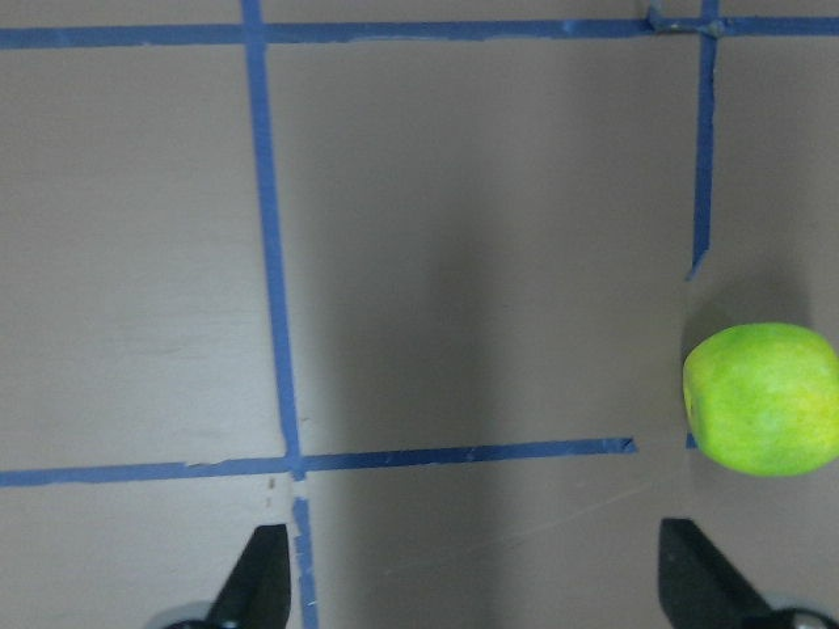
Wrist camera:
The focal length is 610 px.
If I want the fingers aimed exactly at the green apple, how do I shift them without going forward?
The move is 16 centimeters right and 1 centimeter up.
Along the gripper's pointing direction, would the green apple lie beyond a 6.6 centimeters advance?
Yes
